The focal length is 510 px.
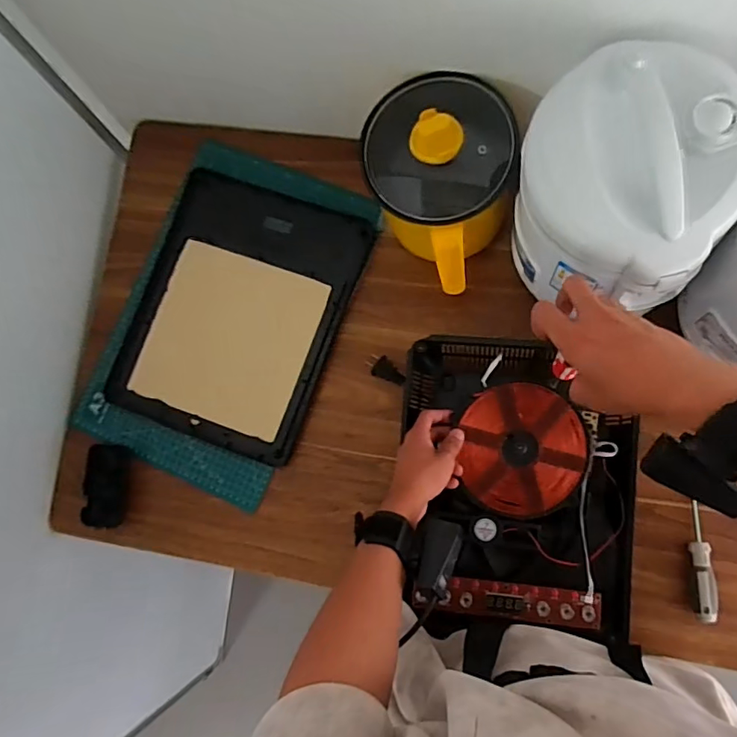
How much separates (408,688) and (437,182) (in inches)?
22.70

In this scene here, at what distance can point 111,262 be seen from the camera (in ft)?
2.61

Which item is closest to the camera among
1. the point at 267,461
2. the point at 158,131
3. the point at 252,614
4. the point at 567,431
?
the point at 567,431

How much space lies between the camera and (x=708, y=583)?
50.0 cm

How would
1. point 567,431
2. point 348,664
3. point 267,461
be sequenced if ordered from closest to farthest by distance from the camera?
point 348,664 → point 567,431 → point 267,461

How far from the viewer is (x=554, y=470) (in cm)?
55.1

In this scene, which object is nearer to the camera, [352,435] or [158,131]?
[352,435]

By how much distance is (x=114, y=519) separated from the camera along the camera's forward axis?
724 millimetres

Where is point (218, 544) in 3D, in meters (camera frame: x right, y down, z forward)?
(-0.193, 0.232, 0.665)

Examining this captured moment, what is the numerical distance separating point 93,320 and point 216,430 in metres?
0.24

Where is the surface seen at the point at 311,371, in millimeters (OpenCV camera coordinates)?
(-73, 8, 692)

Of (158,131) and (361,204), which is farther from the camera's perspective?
(158,131)

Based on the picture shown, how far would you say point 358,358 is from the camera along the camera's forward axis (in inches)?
27.10

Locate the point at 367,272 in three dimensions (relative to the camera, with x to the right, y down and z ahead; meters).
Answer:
(0.002, -0.123, 0.706)

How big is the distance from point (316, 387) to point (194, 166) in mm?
370

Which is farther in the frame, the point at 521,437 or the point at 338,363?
the point at 338,363

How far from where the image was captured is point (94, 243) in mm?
811

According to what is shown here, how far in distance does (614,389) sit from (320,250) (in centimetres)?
47.7

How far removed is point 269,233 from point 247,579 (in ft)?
3.48

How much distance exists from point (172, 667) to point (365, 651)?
1090 millimetres

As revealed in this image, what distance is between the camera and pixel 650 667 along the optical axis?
17.16 inches

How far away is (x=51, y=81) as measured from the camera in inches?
28.84

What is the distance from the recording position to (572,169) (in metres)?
0.45
